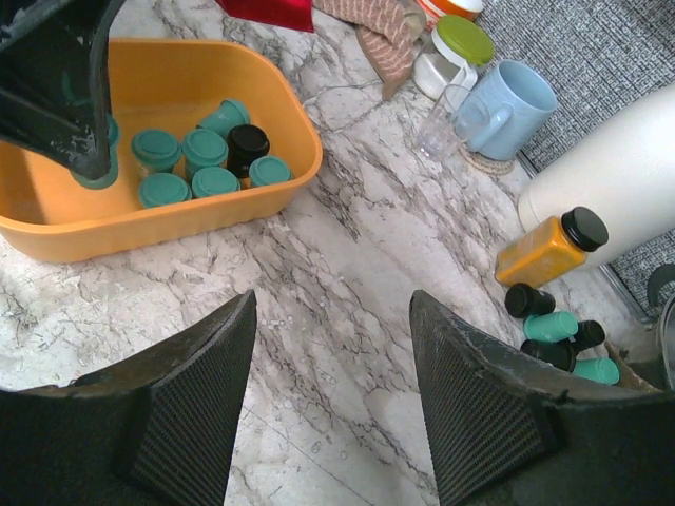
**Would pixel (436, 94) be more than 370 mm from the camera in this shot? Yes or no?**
yes

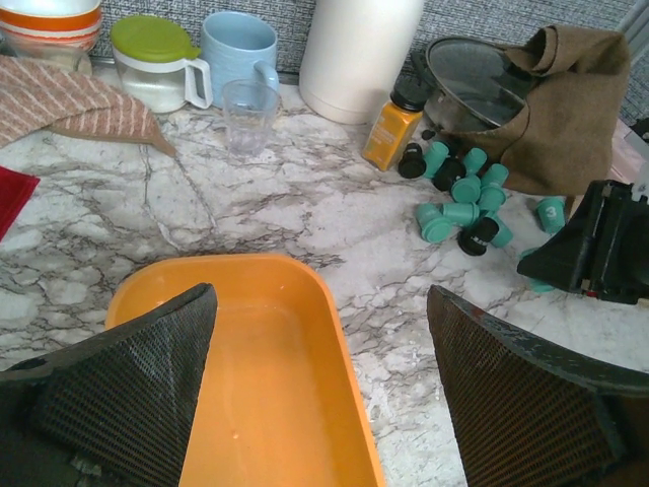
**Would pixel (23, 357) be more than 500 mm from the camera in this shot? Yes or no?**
no

